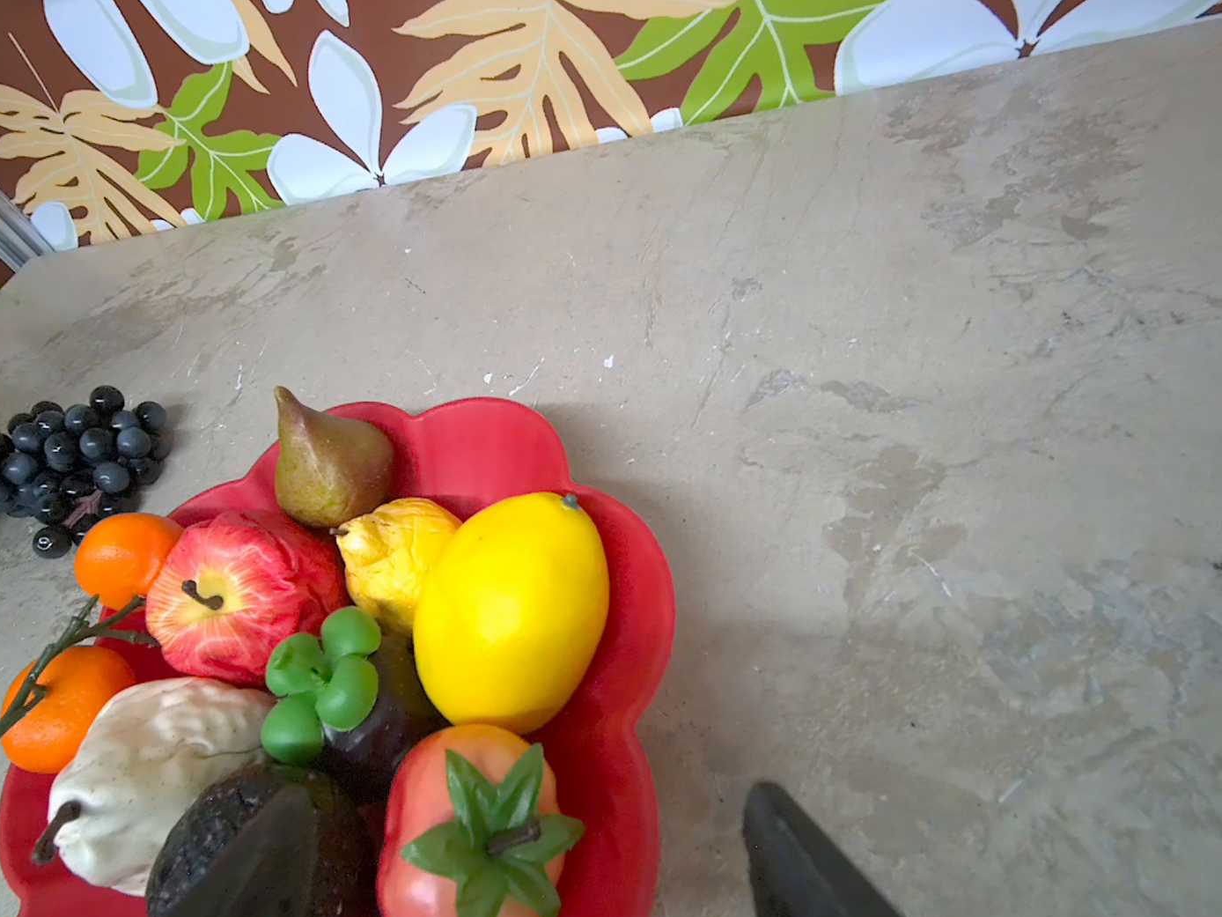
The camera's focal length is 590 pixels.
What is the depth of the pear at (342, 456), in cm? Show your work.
Real size ≈ 4.7 cm
Edge pixels: (279, 457), (393, 456)
Size in pixels = √((393 − 279)² + (457 − 456)²) = 114 px
Depth = focal length × real size / size in pixels = 590 × 4.7 / 114 = 24.3 cm
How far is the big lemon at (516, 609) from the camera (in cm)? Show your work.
Real size ≈ 6.3 cm
Edge pixels: (421, 594), (604, 624)
Size in pixels = √((604 − 421)² + (624 − 594)²) = 185 px
Depth = focal length × real size / size in pixels = 590 × 6.3 / 185 = 20.1 cm
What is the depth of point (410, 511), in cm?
24.4
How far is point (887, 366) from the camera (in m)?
0.276
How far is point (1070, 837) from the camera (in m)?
0.171
